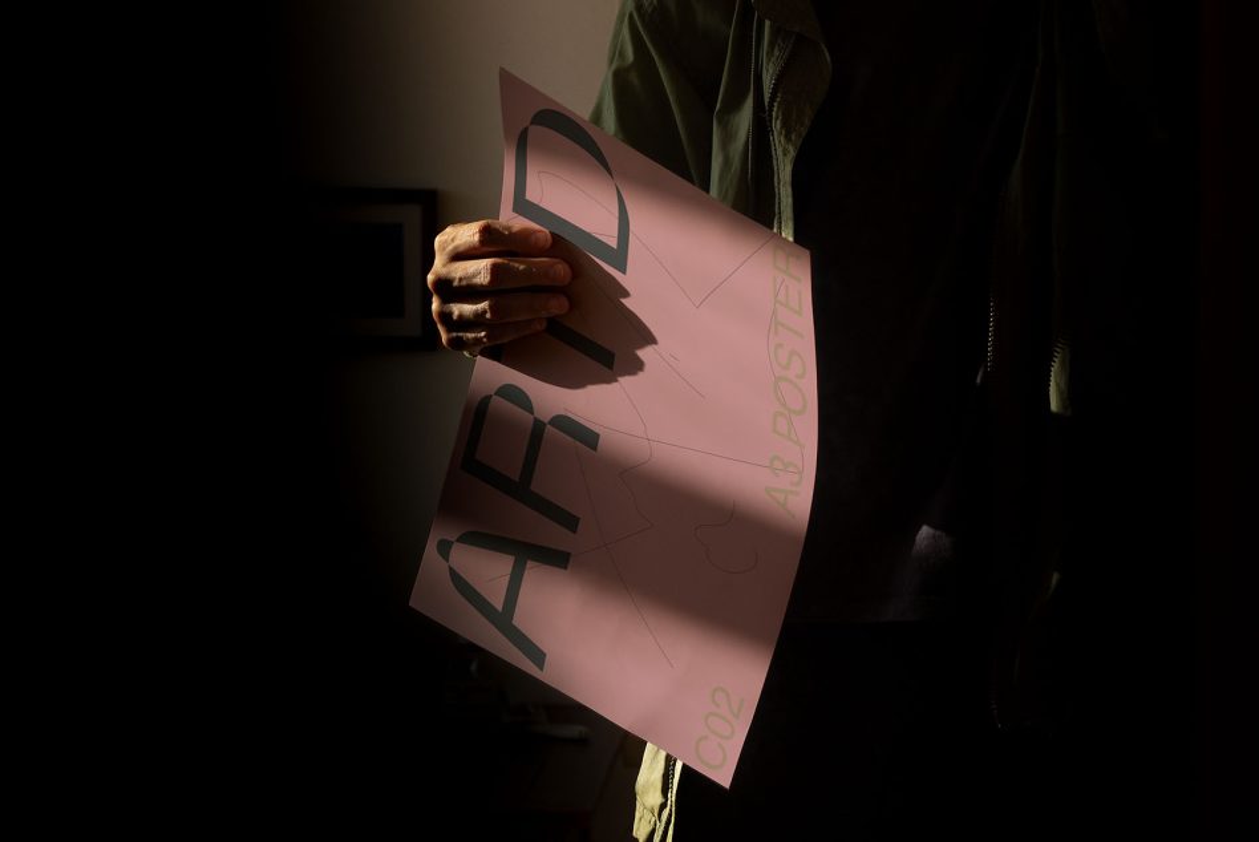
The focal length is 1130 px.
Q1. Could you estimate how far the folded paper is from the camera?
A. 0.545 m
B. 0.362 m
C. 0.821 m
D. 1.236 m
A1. C. 0.821 m

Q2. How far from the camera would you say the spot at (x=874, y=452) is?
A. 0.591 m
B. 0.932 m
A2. B. 0.932 m

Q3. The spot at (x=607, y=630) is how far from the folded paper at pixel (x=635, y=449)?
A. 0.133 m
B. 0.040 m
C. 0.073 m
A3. A. 0.133 m

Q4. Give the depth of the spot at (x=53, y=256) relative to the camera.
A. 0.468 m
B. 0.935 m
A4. B. 0.935 m

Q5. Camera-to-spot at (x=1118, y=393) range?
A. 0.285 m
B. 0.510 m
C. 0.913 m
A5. C. 0.913 m

